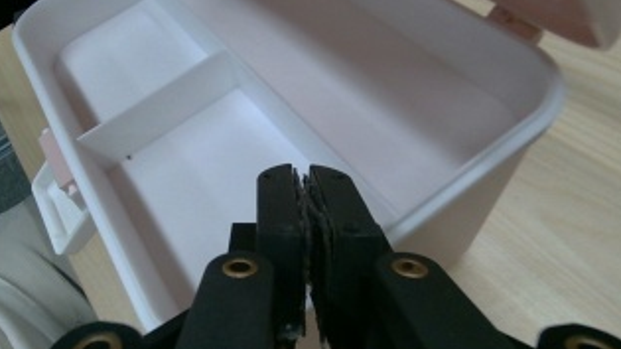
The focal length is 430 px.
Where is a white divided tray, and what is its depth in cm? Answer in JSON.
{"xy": [233, 56], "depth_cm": 19.3}
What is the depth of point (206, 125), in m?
0.197
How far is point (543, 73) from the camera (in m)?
0.141
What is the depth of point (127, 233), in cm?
16.0
